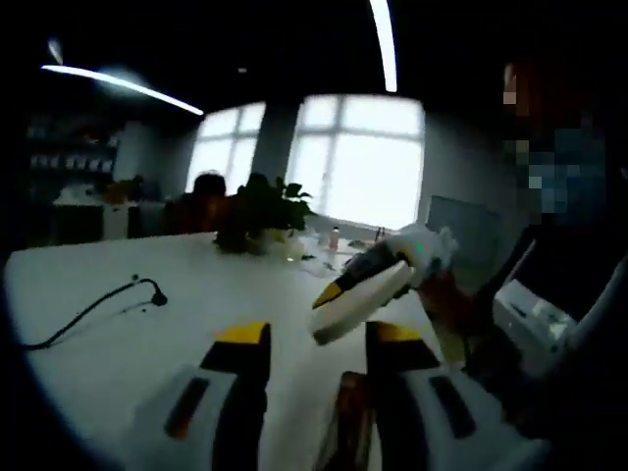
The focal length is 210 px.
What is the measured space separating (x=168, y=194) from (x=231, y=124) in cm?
213.1

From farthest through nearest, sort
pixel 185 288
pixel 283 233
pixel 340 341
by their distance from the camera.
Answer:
pixel 283 233
pixel 185 288
pixel 340 341

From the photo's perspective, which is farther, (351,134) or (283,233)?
(351,134)

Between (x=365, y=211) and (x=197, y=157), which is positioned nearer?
(x=365, y=211)

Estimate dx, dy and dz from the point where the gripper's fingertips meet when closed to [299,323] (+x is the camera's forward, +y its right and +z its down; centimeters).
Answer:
(29.3, -4.1, 14.6)

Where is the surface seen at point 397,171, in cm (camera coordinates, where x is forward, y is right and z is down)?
(241.2, 99.5, -79.1)

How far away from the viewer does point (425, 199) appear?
7.594 ft

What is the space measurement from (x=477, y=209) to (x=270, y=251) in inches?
88.41

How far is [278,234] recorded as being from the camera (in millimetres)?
898

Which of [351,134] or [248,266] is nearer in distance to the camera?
[248,266]

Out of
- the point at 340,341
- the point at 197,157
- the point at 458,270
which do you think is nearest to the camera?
the point at 340,341

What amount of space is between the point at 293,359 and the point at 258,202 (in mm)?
760

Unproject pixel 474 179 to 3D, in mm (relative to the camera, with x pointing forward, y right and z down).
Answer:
(2081, 2039, -714)

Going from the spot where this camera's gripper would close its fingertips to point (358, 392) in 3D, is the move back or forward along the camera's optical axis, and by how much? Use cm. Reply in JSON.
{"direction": "forward", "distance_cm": 10.0}

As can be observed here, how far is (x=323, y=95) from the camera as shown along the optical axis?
8.582 feet

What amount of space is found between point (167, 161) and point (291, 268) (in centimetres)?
487.8

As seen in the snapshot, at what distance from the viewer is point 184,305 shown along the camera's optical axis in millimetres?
357

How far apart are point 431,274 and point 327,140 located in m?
2.763

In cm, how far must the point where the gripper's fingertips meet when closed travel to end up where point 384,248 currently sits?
17.7

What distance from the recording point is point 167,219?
116.6 centimetres

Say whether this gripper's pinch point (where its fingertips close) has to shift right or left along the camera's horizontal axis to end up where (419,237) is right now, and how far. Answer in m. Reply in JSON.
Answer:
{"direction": "right", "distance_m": 0.121}

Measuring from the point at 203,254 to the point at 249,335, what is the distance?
2.582 ft

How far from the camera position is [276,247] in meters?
0.894

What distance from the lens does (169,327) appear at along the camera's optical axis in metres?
0.267

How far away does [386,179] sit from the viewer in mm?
2460

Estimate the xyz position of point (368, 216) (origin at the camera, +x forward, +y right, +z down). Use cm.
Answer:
(255.1, 61.4, -21.3)

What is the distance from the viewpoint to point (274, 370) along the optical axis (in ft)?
0.841
